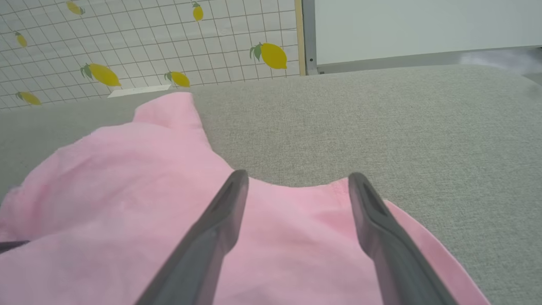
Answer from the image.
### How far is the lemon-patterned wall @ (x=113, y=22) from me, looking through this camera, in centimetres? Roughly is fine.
Approx. 78 centimetres

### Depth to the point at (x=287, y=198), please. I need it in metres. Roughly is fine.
Approx. 0.19 metres

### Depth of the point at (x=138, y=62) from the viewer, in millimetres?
Approx. 866 millimetres

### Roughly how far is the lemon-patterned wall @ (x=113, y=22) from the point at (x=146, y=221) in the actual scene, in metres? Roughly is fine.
Approx. 0.84 metres

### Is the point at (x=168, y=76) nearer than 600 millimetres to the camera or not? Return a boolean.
False

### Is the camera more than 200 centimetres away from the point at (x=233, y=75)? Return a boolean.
False

